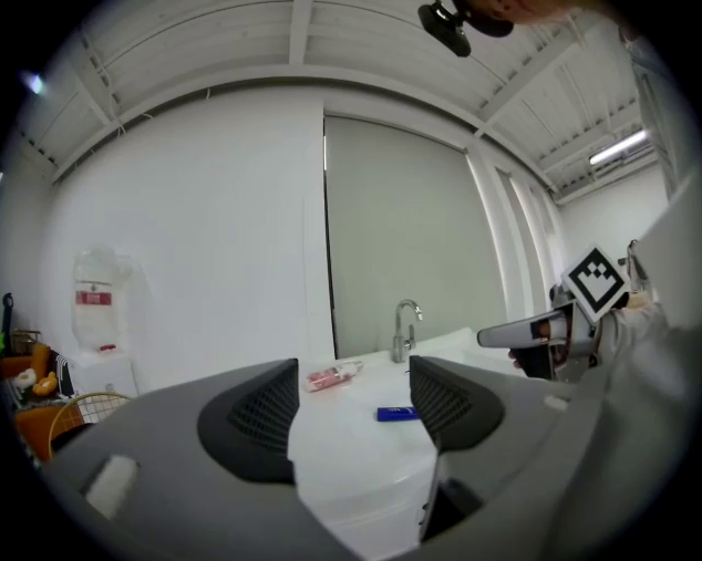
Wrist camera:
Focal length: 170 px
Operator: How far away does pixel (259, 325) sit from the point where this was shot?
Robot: ~58.0 cm
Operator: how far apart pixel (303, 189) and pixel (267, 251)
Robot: ~33.1 cm
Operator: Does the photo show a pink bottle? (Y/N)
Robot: Y
